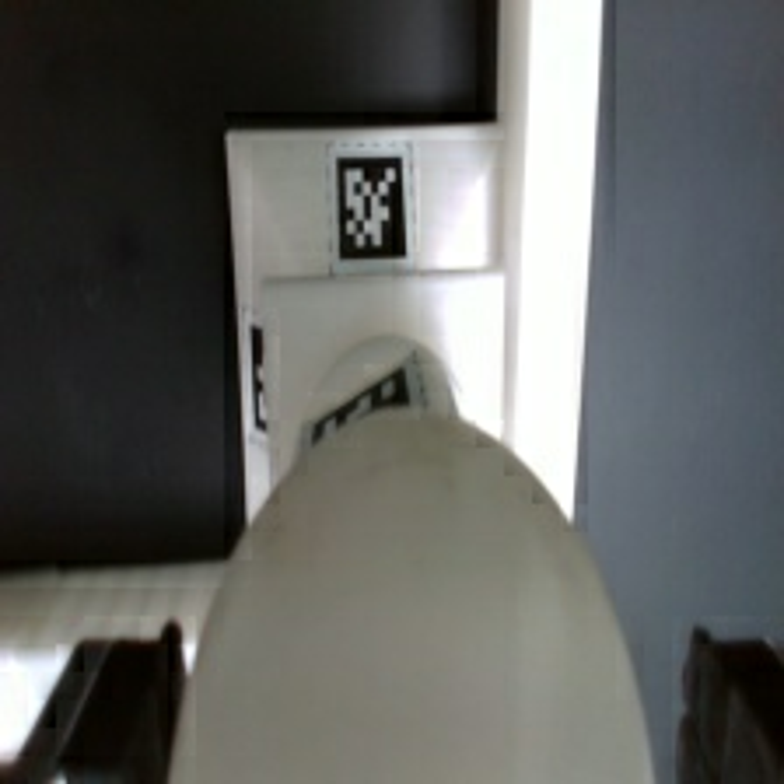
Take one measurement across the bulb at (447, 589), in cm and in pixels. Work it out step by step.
Real size ≈ 4.8 cm
Endpoints: (218, 589), (603, 589)
Apparent size = 603 - 218 = 385 px
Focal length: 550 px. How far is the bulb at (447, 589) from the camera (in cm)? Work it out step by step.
Depth = focal length * real size / apparent size = 550 * 4.8 / 385 = 6.9 cm
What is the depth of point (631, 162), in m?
0.194
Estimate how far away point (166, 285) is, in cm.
18.1
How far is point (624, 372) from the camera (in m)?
0.206
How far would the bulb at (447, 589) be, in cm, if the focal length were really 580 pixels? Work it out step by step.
Depth = focal length * real size / apparent size = 580 * 4.8 / 385 = 7.2 cm
